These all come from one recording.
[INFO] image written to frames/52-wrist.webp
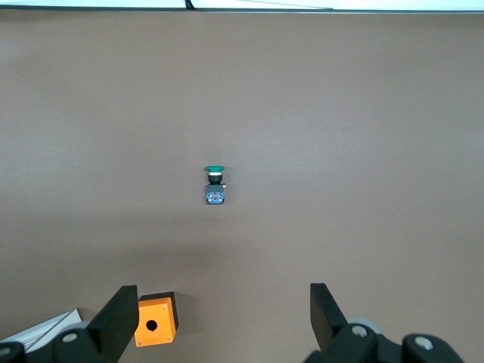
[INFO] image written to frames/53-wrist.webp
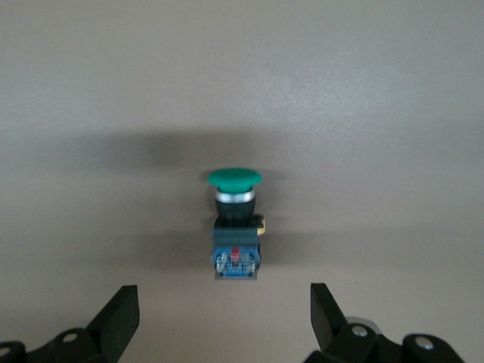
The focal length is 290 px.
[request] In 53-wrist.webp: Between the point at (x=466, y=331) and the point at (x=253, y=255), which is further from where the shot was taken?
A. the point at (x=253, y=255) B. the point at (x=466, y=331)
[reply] B. the point at (x=466, y=331)
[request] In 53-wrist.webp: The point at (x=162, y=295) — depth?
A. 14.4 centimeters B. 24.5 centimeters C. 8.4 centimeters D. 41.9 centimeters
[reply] B. 24.5 centimeters
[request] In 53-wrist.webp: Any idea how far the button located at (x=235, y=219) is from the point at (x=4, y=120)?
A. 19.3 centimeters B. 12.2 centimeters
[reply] A. 19.3 centimeters
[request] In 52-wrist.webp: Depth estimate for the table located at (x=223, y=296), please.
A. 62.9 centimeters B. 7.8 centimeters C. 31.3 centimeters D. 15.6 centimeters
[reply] A. 62.9 centimeters
